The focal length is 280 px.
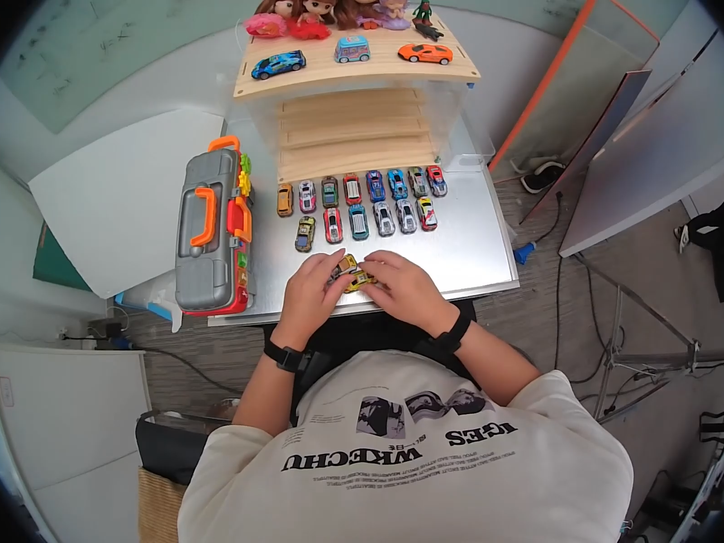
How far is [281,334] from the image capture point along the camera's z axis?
0.410 m

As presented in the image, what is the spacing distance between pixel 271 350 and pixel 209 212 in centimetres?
22.9

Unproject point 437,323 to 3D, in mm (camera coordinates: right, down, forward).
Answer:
(109, 77, 390)

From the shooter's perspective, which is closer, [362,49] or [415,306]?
[362,49]

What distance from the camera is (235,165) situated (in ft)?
1.307

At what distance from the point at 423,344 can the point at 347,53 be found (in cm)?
44.0

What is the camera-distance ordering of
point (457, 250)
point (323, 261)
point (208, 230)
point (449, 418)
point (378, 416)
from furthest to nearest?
point (457, 250) > point (323, 261) > point (208, 230) > point (378, 416) > point (449, 418)

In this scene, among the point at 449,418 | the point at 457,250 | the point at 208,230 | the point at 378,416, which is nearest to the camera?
the point at 449,418

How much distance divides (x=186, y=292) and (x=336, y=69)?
363 mm

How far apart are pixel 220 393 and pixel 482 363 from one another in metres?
1.159

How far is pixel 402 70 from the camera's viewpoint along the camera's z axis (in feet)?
0.938

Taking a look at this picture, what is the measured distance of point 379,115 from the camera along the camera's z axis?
0.486m

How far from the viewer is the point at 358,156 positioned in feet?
1.718

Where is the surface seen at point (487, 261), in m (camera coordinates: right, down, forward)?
(0.234, -0.019, 0.483)

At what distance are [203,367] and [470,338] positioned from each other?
1243mm

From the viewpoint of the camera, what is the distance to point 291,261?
48.5cm

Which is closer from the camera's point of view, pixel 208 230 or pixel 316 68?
pixel 316 68

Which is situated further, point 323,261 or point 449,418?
point 323,261

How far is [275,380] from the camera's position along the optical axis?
385 mm

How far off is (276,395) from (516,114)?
1227mm

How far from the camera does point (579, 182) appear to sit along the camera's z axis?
4.406 ft

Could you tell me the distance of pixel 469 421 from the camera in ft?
0.759

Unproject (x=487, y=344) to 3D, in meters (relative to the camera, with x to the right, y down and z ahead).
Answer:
(0.185, 0.108, 0.371)
